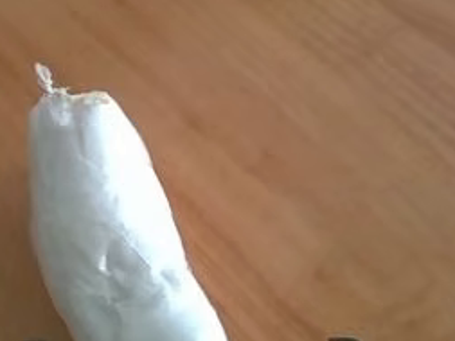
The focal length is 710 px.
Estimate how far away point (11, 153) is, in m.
0.284
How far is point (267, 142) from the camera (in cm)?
28.2
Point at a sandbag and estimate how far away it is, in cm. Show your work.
Pixel: (132, 271)
Opposite edges: (58, 311), (185, 256)
Size in pixels = sqrt((185 - 58)**2 + (311 - 256)**2) = 138 px
True size ~ 4.2 cm
Distance from the camera = focal length * true size / size in pixels = 710 * 4.2 / 138 = 21.6 cm
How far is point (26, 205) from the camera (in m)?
0.271
